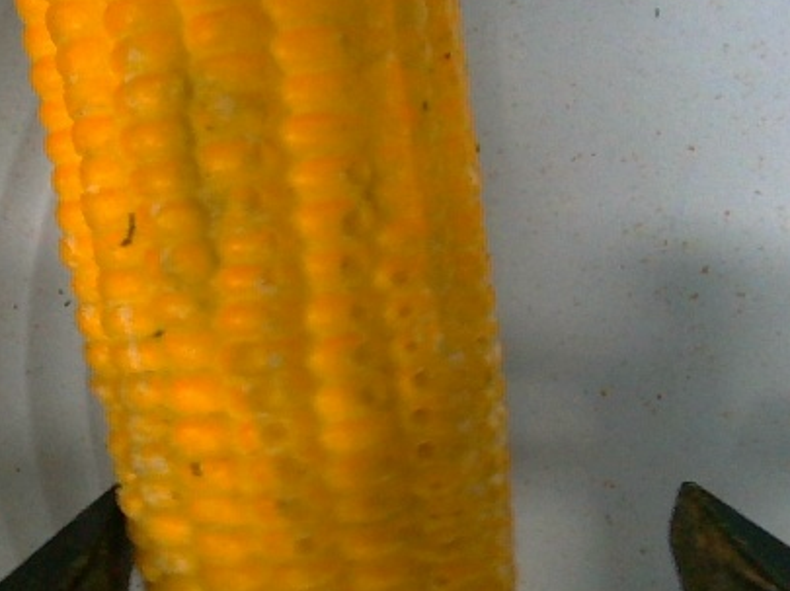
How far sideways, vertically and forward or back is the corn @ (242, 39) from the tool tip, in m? Left: 0.015 m, up: 0.057 m, back: 0.002 m
